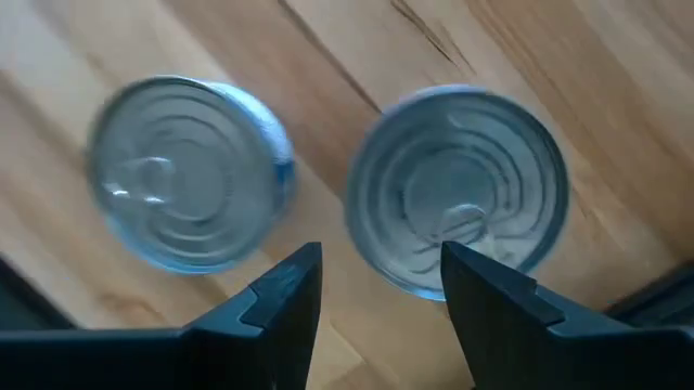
Query: Are my finger tips less than 13 centimetres off from the round silver-lidded tin @ (191, 160)? (yes/no)
Result: Yes
